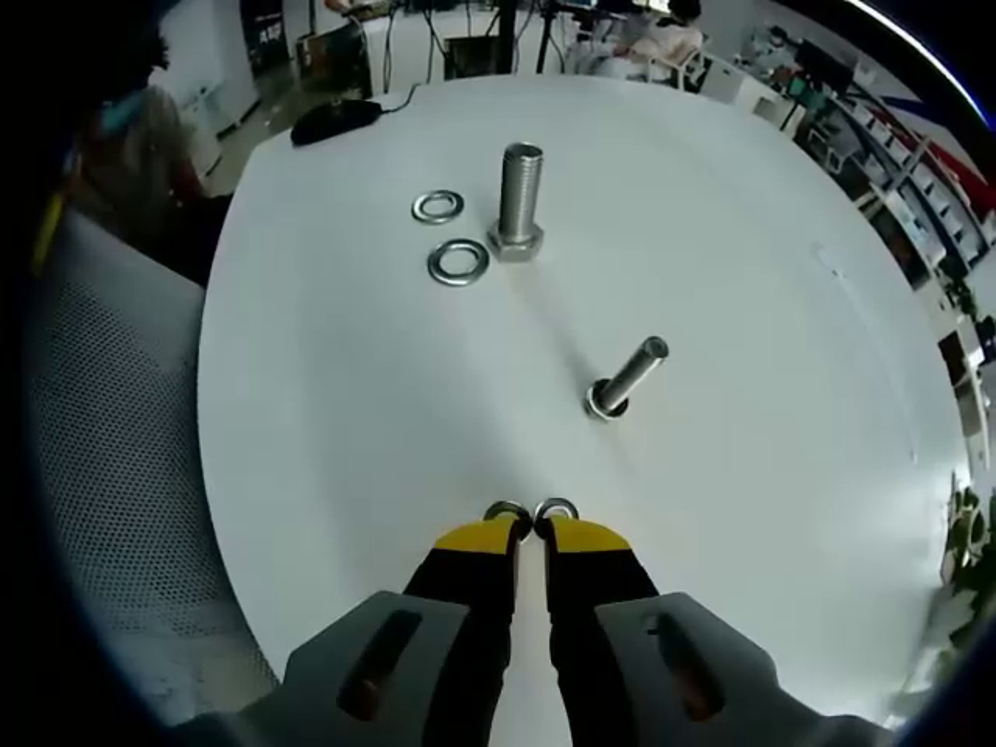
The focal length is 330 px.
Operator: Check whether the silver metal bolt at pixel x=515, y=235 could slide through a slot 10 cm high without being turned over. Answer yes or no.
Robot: yes
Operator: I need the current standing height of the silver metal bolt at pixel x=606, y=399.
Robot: 6.0 cm
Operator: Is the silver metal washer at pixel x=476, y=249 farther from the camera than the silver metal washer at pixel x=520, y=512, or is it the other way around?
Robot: the silver metal washer at pixel x=476, y=249
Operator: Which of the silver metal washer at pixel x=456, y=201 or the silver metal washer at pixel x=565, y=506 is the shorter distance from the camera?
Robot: the silver metal washer at pixel x=565, y=506
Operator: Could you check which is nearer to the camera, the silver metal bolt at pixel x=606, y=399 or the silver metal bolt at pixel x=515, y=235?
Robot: the silver metal bolt at pixel x=606, y=399
